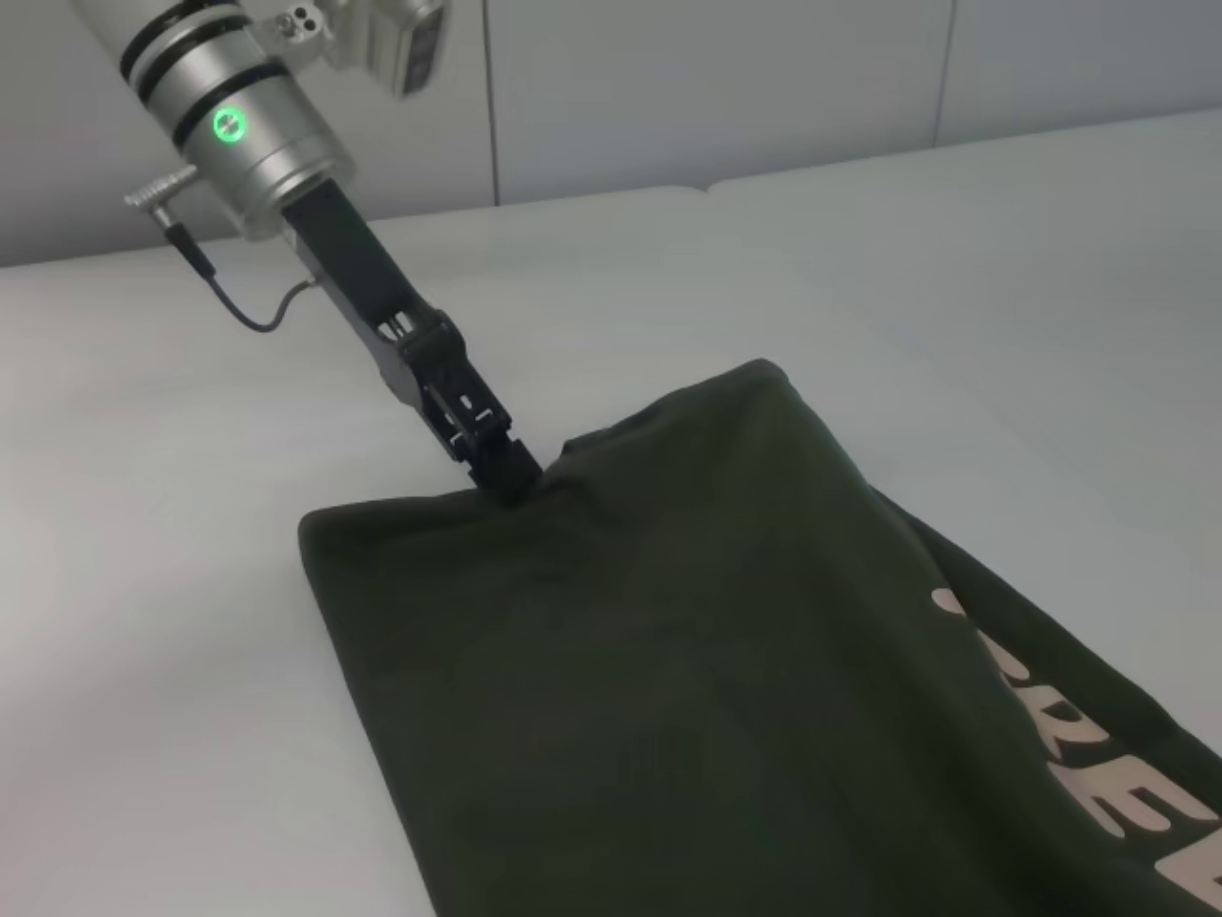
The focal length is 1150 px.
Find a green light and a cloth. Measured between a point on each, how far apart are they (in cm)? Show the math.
Green light: pixel (231, 119), depth ≈ 43.2 cm
Cloth: pixel (697, 682), depth ≈ 44.0 cm
Offset across the image ≈ 27.3 cm
Depth offset = 44.0 - 43.2 = 0.8 cm
Total distance = √(offset across the image² + depth offset²) = √(27.3² + 0.8²) = 27.3 cm
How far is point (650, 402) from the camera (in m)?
0.62
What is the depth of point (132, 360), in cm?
66.2
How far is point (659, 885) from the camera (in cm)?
36.0
